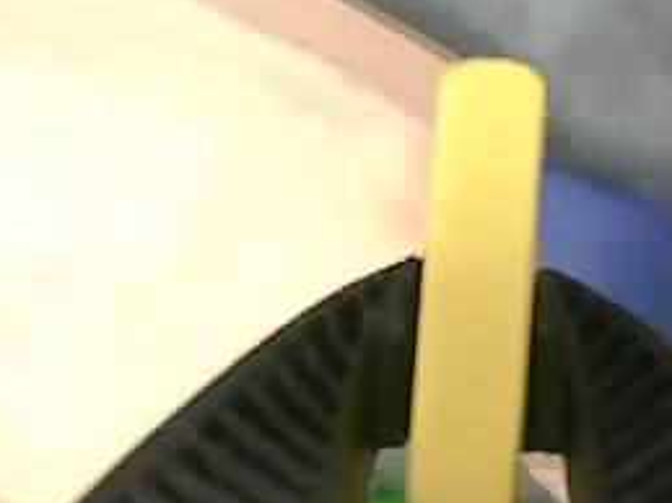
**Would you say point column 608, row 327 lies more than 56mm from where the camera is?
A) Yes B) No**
A

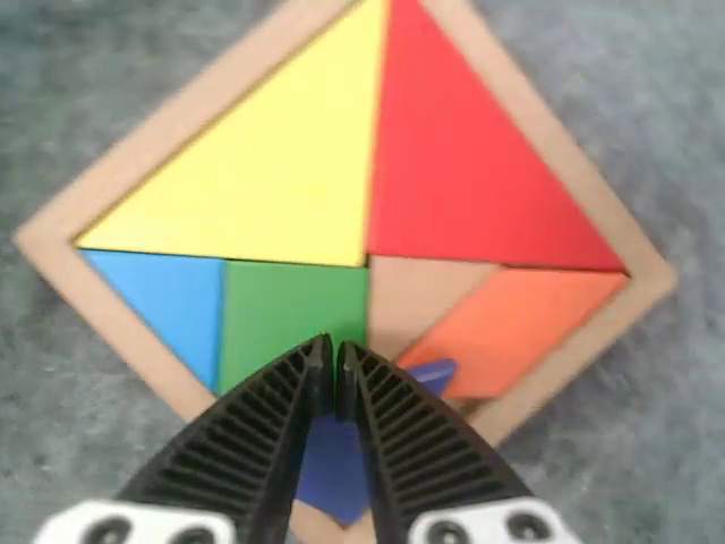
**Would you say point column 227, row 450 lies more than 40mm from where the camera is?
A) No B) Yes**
B

